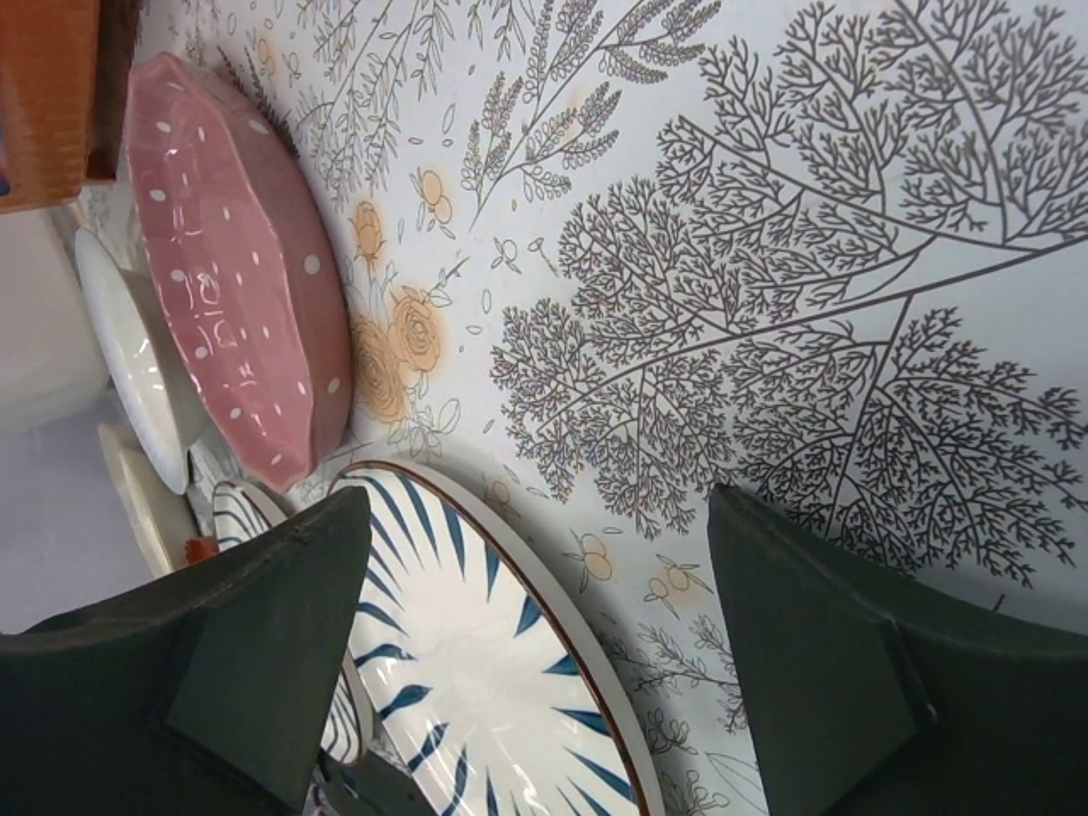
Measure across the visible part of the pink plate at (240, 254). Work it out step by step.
Physical size: about 16.7 cm
Edge pixels: (172, 54), (310, 470)
Size in the image = sqrt((310 - 172)^2 + (470 - 54)^2) = 438 px
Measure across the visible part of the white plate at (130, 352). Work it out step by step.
Physical size: about 15.2 cm
Edge pixels: (92, 234), (188, 467)
Size in the image = sqrt((188 - 92)^2 + (467 - 234)^2) = 252 px
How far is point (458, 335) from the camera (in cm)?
21.0
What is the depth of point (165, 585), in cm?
9.0
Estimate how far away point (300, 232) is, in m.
0.24
